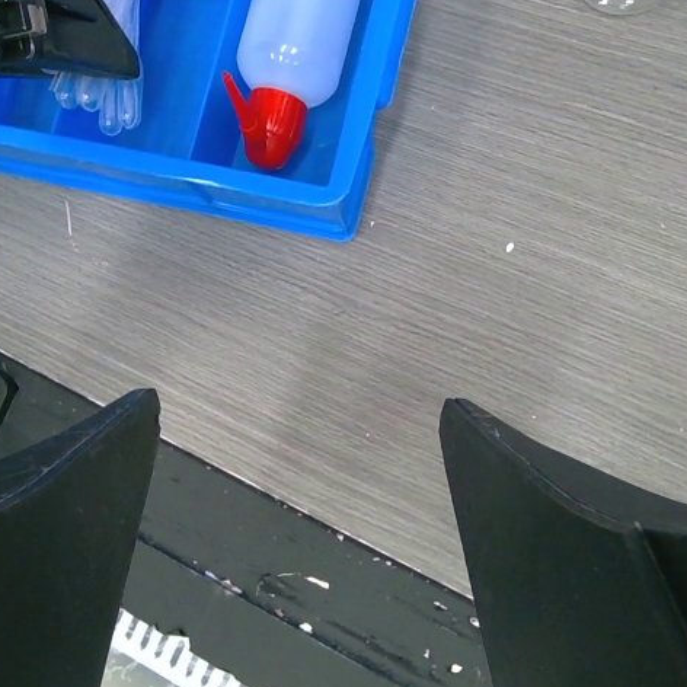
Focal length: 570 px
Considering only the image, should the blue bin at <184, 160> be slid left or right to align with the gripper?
right

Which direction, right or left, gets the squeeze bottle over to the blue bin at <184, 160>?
left

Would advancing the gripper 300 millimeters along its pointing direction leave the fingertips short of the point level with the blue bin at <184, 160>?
Nope

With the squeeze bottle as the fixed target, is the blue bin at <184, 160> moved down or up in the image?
up

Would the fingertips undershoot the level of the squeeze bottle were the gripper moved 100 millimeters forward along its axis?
Yep

